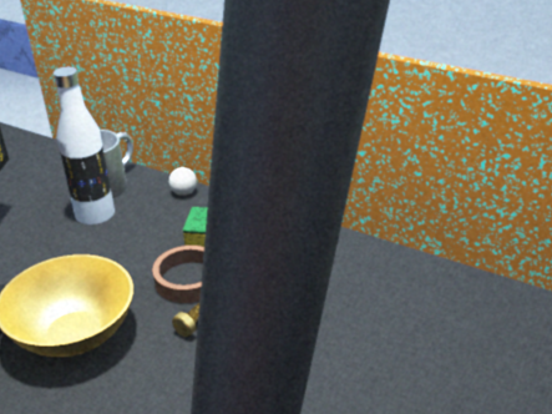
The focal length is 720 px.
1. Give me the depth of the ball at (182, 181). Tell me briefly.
Somewhere near 1.112m.
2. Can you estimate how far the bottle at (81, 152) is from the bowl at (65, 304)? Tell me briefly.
Estimated: 0.221m.
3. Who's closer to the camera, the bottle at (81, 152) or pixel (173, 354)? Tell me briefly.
Pixel (173, 354), by the look of it.
